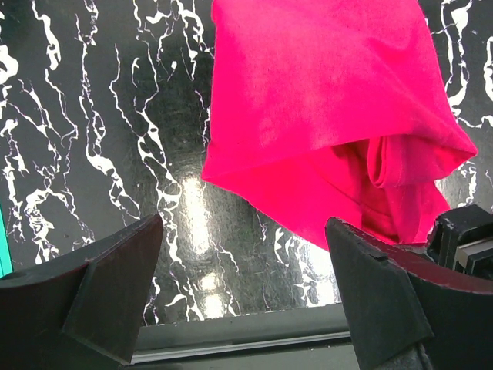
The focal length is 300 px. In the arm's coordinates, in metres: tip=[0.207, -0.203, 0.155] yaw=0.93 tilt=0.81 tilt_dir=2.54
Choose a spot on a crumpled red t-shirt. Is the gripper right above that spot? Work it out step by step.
Crumpled red t-shirt: at (323, 101)
Spot straight below the gripper: (251, 201)
Offset right in the picture ≈ 0.050 m
Offset up in the picture ≈ 0.075 m
Picture right, in the arm's axes = (cos(yaw), sin(yaw)) = (cos(0.93), sin(0.93)) = (0.598, 0.802)
Picture up, in the arm's axes = (-sin(yaw), cos(yaw)) = (-0.802, 0.598)
Move = offset right * picture right + offset up * picture up = 0.050 * (0.598, 0.802) + 0.075 * (-0.802, 0.598) = (-0.030, 0.085) m
Goal = tip + move = (0.207, -0.203) + (-0.030, 0.085) = (0.177, -0.118) m
Distance to move = sqrt((-0.030)^2 + 0.085^2) = 0.090 m
Lined up (within 0.02 m)? 0.090 >= 0.02, so no
